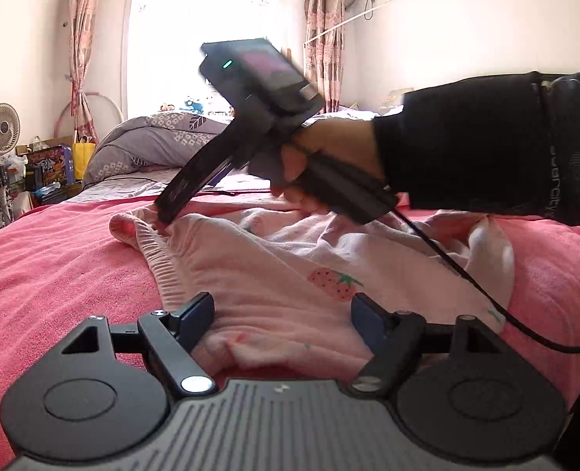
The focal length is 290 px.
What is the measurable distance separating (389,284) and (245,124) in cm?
13.5

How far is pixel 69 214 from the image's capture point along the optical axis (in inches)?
15.70

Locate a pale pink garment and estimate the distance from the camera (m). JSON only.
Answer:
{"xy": [275, 273], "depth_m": 0.164}

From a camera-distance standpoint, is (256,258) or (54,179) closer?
(256,258)

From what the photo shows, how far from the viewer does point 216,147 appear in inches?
7.81

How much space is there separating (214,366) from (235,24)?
3.515 metres

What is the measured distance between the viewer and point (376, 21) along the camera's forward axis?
2.009m

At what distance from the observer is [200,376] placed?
64 millimetres

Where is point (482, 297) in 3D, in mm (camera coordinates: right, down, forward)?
(118, 38, 146)

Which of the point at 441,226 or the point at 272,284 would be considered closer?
the point at 272,284

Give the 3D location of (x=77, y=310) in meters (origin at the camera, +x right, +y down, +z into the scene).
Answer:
(-0.131, 0.047, 0.140)

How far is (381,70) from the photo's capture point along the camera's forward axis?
7.171 ft

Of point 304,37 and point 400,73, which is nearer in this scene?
point 400,73

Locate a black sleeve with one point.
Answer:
(477, 145)

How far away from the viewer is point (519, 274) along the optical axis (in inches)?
7.19

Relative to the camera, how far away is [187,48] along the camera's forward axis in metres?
2.604

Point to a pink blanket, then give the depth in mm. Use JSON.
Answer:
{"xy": [49, 270], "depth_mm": 195}

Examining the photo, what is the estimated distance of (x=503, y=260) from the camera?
0.581ft

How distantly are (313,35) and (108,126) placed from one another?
1983mm

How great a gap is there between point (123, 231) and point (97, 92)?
2.562 meters
